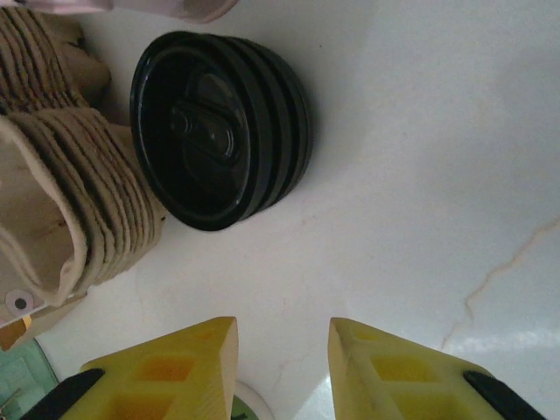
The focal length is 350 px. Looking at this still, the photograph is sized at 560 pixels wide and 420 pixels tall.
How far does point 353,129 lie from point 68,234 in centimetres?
20.7

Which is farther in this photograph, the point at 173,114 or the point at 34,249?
the point at 34,249

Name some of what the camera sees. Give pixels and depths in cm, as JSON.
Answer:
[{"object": "black lids", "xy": [219, 131], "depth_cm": 17.0}]

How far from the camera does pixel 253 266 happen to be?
0.767 ft

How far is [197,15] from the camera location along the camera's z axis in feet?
0.602

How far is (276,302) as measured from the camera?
23.1cm

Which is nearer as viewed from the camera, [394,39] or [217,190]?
[394,39]

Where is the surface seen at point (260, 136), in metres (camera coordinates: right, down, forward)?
(-0.007, -0.029, 0.137)

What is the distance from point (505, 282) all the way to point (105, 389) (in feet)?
0.517

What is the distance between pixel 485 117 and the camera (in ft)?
0.445

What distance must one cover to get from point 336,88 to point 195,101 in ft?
0.235

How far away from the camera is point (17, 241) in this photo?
8.81 inches

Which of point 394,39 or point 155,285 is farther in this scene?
point 155,285

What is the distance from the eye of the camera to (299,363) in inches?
9.27

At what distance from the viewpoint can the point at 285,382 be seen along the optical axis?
0.820 feet

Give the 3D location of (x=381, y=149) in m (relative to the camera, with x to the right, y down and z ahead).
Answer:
(0.049, -0.029, 0.162)

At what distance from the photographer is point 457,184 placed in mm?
148

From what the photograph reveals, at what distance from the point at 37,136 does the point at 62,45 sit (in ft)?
0.276
